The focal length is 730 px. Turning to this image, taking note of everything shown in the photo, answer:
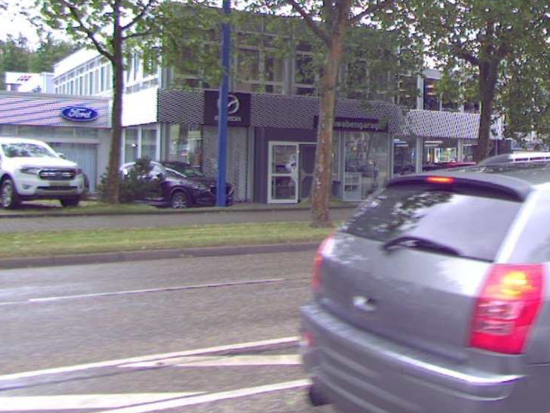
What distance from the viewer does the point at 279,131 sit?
28.2m

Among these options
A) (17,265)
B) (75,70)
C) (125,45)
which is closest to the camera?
(17,265)

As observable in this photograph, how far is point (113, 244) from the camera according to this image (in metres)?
12.3

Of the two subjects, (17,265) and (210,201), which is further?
(210,201)

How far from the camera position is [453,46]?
25.2m

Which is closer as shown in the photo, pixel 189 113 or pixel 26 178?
pixel 26 178

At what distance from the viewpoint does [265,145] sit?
2798 centimetres

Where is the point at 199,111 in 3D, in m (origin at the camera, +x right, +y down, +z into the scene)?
(-2.71, -3.39, 27.52)

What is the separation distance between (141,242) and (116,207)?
6.49 meters

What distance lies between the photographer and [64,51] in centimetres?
4367

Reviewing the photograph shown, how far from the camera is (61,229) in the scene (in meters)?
14.4

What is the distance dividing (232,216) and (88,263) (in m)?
5.95

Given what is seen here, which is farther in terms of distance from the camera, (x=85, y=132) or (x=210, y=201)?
(x=85, y=132)

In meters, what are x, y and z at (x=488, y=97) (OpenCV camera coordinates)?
(7.51, -3.66, 24.99)

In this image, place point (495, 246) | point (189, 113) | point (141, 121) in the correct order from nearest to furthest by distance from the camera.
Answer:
point (495, 246) < point (189, 113) < point (141, 121)

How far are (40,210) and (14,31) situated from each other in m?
4.22

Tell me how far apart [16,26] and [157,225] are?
494 cm

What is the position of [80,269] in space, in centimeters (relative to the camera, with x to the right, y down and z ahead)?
(-251, 78, 1015)

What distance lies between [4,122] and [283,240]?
73.2 ft

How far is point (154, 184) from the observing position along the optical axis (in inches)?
888

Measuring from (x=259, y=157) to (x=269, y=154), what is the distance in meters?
0.40

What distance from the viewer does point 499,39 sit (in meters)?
24.4

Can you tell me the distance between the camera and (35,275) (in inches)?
385
